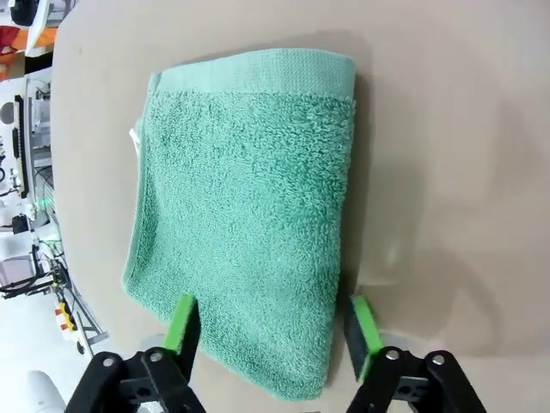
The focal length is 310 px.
Q: Could you estimate how far the point at (70, 354) is from the camera? Answer in inches. Number only.
A: 95.0
Q: What distance separates the point at (325, 269) from the camera? Answer in inches. Number only.
A: 5.3
Q: Check which of the point at (195, 256) and the point at (494, 95) is farther from the camera.
A: point at (195, 256)
Q: The point at (189, 227) — depth? Answer in inches. Number only.
A: 7.7
Q: I need to know if the point at (235, 319) is closer than 4 in to the camera.
A: No
Q: distance camera the point at (166, 253)
Answer in inches. Number only.
A: 8.6
